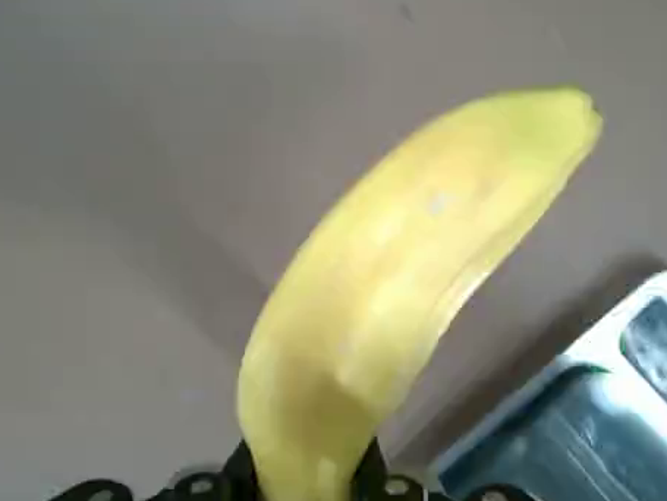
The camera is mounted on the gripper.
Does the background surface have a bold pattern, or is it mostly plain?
It is mostly plain, with soft shadows across it.
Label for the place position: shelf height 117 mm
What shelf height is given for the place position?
117 mm
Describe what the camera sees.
A yellow banana rises from black gripper parts at the bottom edge and curves toward the upper right. Behind it is a plain greyish surface with soft shadows. A white-rimmed object with dark, shiny sections is partly visible in the lower right corner.
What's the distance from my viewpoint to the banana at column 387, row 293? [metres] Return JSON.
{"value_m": 0.128}
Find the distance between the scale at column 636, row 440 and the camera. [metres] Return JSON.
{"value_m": 0.273}
